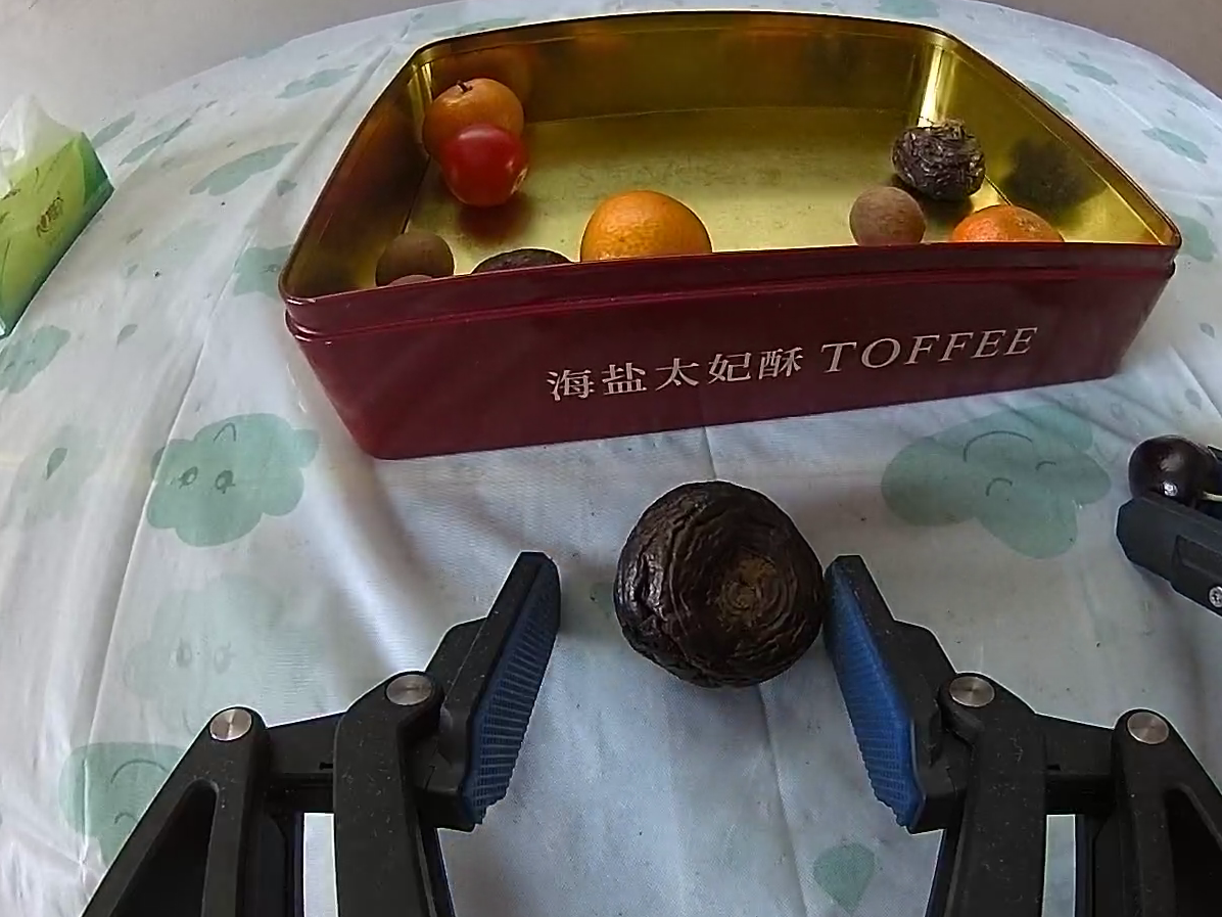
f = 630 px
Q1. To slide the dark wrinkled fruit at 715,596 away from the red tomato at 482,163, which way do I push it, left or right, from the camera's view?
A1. right

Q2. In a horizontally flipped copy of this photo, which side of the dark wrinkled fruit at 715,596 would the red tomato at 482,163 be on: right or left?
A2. right

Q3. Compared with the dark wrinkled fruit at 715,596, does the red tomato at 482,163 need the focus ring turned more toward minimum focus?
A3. no

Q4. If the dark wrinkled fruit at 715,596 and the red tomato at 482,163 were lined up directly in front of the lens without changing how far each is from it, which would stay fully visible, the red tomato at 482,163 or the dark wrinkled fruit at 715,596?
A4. the dark wrinkled fruit

